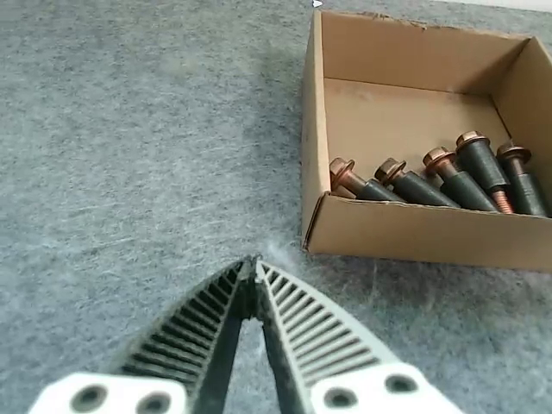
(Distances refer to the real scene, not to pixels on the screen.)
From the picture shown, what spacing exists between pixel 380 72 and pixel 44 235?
0.773 ft

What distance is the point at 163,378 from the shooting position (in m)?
0.08

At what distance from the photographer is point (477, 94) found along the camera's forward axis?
0.29 meters

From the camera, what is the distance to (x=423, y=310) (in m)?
0.19

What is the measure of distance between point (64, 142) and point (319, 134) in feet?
0.51

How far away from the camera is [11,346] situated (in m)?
0.16

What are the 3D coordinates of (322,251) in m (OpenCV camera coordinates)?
(0.023, 0.022, 0.196)

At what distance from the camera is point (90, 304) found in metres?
0.18

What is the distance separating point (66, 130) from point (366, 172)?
0.18m

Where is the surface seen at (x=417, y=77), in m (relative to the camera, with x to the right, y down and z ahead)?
(0.101, -0.094, 0.281)

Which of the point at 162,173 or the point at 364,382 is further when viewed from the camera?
the point at 162,173

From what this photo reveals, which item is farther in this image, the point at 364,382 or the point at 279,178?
the point at 279,178

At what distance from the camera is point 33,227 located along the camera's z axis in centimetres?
19.8

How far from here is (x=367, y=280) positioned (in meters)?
0.19

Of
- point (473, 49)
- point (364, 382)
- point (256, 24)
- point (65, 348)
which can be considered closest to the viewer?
point (364, 382)

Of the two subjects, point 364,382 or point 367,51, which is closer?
point 364,382

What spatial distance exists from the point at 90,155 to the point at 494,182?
9.02 inches

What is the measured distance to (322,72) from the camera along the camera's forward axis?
201mm

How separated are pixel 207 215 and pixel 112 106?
10.7cm

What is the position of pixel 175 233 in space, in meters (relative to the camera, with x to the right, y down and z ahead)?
(-0.053, 0.013, 0.201)

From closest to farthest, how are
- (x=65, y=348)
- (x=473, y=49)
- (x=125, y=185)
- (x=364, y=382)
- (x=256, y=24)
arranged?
(x=364, y=382)
(x=65, y=348)
(x=125, y=185)
(x=473, y=49)
(x=256, y=24)

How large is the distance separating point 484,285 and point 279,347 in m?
0.14

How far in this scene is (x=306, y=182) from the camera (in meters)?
0.20
